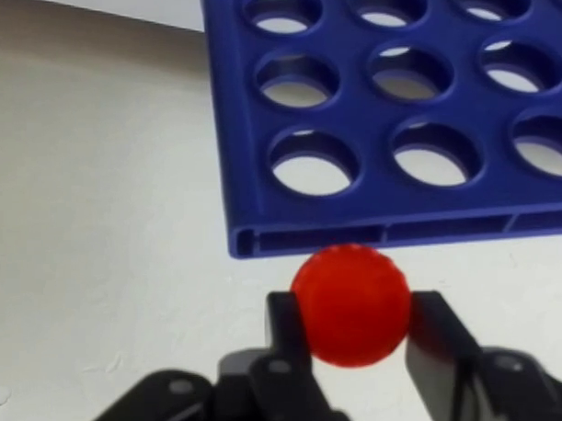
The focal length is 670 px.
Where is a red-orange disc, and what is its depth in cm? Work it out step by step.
Location: (349, 287)
Edges: (336, 245), (373, 362)
Size in the image = sqrt((373 - 336)^2 + (362 - 245)^2) = 123 px
Actual size ≈ 3.0 cm
Depth = focal length * actual size / size in the image = 670 * 3.0 / 123 = 16.3 cm
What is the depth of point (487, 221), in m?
0.185
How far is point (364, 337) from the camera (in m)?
0.166
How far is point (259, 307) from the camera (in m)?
0.384
